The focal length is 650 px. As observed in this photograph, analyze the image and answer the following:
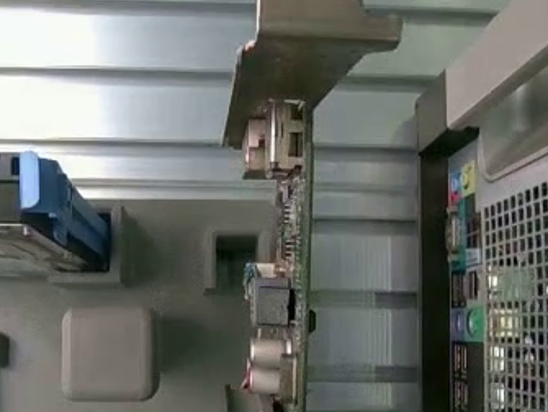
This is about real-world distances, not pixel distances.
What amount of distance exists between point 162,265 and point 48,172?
0.509ft

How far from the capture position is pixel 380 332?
0.34 m

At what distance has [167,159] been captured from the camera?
13.83 inches

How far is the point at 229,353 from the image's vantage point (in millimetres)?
329

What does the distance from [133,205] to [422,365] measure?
0.17 m

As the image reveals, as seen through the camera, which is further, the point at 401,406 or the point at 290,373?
the point at 401,406

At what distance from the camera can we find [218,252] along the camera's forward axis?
309 mm

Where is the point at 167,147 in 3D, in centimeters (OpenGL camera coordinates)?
(-5.8, 3.1, -35.2)

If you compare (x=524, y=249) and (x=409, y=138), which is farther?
(x=409, y=138)

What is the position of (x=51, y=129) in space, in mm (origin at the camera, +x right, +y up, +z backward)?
(-121, 41, -348)

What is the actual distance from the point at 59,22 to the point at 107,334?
0.757 ft

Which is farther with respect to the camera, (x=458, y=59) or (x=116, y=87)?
(x=116, y=87)

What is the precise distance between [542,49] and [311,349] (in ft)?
0.60

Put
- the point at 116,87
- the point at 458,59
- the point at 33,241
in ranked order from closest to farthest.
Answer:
1. the point at 33,241
2. the point at 458,59
3. the point at 116,87

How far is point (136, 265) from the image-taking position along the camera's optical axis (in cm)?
33.1

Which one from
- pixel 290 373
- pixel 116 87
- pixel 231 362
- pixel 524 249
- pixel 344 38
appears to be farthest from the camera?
pixel 116 87

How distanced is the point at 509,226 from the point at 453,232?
52mm

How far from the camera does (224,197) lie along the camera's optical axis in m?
0.35

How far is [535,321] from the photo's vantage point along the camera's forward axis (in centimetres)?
25.0

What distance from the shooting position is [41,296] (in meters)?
0.32

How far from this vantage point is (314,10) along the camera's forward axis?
113 mm

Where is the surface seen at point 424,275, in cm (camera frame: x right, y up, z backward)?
(7.7, -3.6, -33.5)

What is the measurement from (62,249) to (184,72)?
0.536ft
